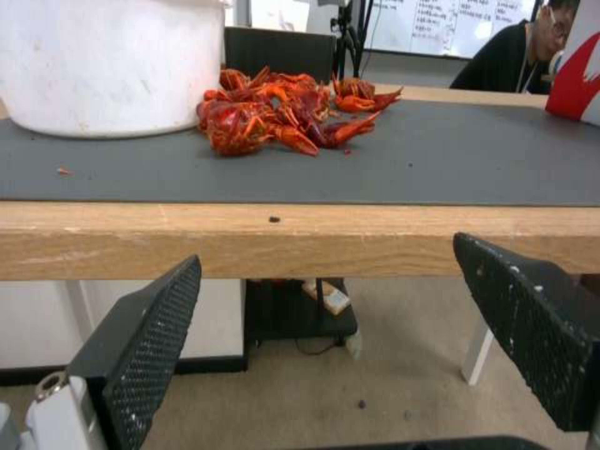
What depth would a depth sensor at the camera report for the spot at column 300, row 298? (in centimetres) -> 127 cm.
Estimate depth: the spot at column 25, row 69. (in centimetres) -> 24 cm.
Is the spot at column 320, row 368 farther from the camera than the spot at column 57, row 60, or is it the other way around? -> The spot at column 320, row 368.
Would you say the spot at column 262, row 217 is behind the spot at column 292, row 352, depth-wise, from the camera's view? (Y/N) -> N.
Any idea how far the spot at column 25, row 69 is from the spot at column 300, row 298? (in centimetres) -> 110 cm.
